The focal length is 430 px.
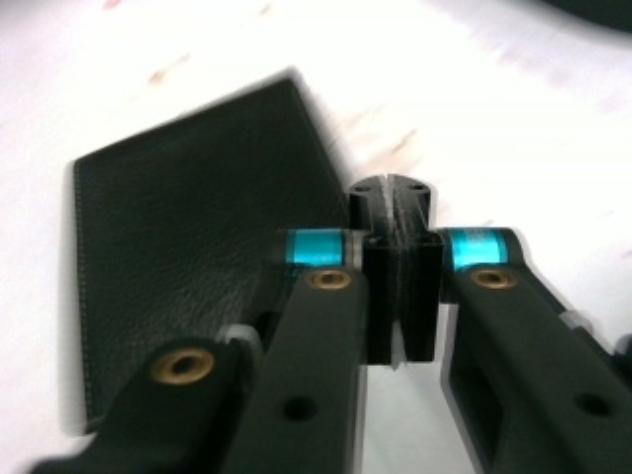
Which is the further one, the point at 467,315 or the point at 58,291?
the point at 58,291

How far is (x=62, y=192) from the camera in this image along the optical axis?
199 millimetres

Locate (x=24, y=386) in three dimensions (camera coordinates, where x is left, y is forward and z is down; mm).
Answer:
(98, 153, 51)

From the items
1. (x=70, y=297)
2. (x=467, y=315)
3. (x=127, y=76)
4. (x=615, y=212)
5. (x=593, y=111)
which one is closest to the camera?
(x=467, y=315)

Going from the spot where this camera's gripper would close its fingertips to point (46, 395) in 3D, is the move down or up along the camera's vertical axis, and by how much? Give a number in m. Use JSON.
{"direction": "down", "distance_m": 0.046}

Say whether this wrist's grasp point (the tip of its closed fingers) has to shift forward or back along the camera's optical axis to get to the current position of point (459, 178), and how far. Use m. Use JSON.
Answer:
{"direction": "forward", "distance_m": 0.035}

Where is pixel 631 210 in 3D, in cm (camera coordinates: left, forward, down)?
(-9.7, 12.4, -0.8)

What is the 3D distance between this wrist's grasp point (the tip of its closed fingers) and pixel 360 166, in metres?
0.059

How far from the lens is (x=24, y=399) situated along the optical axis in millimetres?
150

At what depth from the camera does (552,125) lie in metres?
0.148

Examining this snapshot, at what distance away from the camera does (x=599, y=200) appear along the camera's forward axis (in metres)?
0.129

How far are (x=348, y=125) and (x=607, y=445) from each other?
0.147 m

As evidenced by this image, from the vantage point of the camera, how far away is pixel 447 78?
0.172 m

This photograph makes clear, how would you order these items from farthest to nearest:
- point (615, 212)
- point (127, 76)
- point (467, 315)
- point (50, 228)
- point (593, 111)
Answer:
point (127, 76), point (50, 228), point (593, 111), point (615, 212), point (467, 315)

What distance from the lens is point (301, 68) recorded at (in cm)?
19.9

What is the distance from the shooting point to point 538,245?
12.7cm

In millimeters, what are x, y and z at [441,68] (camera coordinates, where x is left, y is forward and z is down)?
(-53, 176, -71)

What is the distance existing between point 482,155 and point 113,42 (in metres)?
0.218

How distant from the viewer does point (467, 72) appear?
171 millimetres

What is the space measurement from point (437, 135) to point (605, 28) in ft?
0.280

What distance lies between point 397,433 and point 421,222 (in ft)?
0.194

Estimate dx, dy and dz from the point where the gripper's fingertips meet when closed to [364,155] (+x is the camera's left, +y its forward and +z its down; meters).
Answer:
(-0.001, 0.051, -0.038)

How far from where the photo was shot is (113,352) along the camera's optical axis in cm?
13.5

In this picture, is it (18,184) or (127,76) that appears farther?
(127,76)

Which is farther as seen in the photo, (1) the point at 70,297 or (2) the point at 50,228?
(2) the point at 50,228

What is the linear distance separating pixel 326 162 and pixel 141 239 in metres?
0.071

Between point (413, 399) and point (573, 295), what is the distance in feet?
0.179
